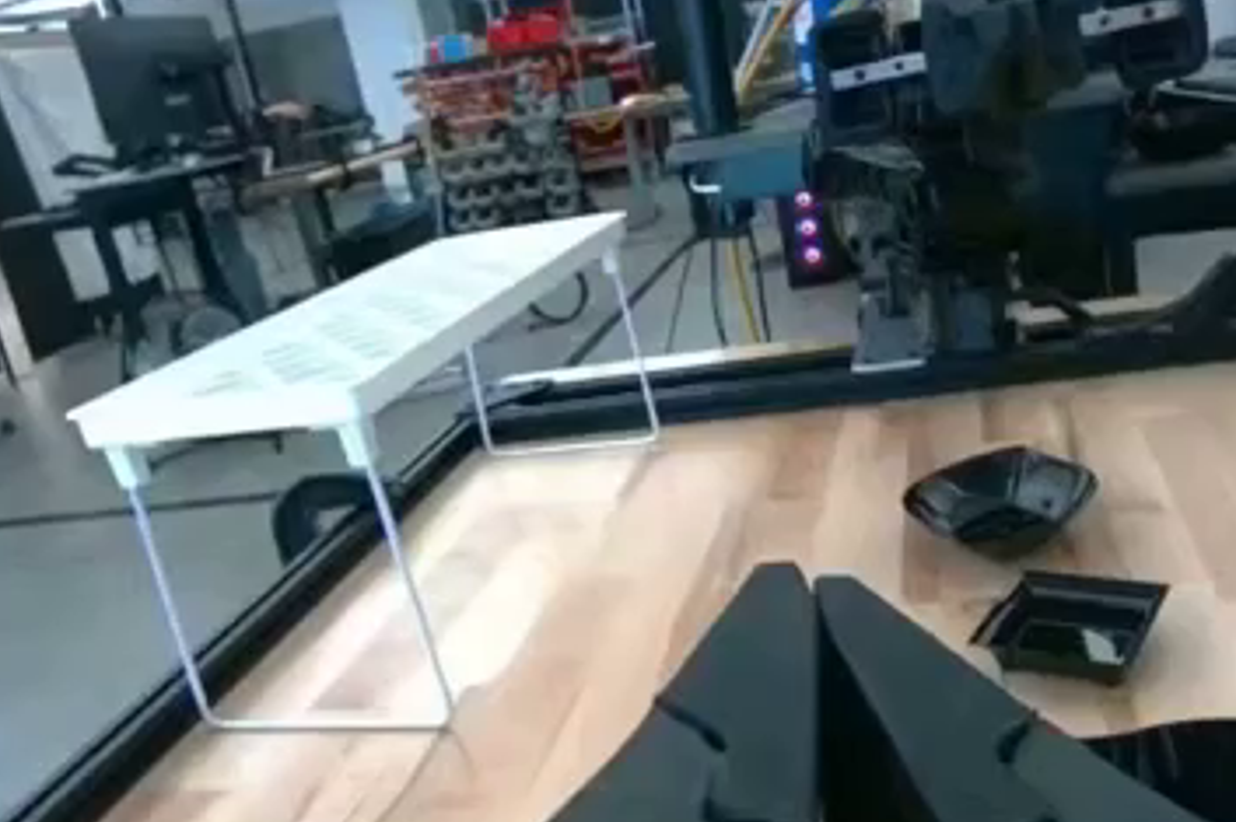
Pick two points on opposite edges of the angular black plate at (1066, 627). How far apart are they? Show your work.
True size ≈ 5.7 cm
Edges: (989, 613), (1145, 636)
Apparent size = sqrt((1145 - 989)^2 + (636 - 613)^2) = 158 px
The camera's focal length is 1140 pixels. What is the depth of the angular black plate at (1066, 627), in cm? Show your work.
Depth = focal length * true size / apparent size = 1140 * 5.7 / 158 = 41.1 cm
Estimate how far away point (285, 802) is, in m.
0.439
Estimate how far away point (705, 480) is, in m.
0.626
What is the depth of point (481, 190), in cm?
401.1
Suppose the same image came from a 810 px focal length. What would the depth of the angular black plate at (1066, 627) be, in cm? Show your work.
Depth = focal length * true size / apparent size = 810 * 5.7 / 158 = 29.2 cm
